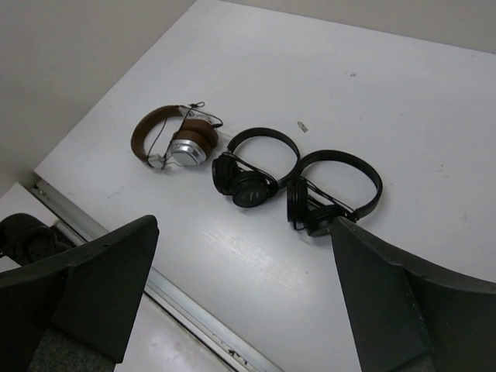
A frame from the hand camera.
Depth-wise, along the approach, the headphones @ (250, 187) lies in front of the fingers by 0.244 m.
